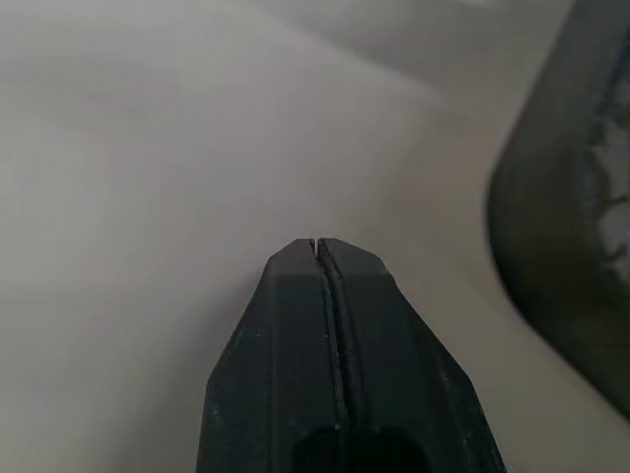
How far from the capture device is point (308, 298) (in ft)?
0.24

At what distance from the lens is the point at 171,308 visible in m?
0.10

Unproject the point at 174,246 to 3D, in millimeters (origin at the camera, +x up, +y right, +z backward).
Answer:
(-2, -27, -106)

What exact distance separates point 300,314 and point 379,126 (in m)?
0.08

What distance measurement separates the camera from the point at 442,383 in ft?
0.22

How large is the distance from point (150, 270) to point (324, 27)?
7.2cm

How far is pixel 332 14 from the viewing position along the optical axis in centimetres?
13.5

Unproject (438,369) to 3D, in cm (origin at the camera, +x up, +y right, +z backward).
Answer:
(-1.6, 1.4, -6.8)

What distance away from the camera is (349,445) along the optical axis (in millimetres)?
62

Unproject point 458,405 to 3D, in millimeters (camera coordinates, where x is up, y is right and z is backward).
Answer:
(-19, 16, -65)

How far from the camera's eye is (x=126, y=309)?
0.316 ft

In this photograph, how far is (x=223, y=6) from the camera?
13.2 centimetres

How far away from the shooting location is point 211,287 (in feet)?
0.34

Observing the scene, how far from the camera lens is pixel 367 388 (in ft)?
0.21
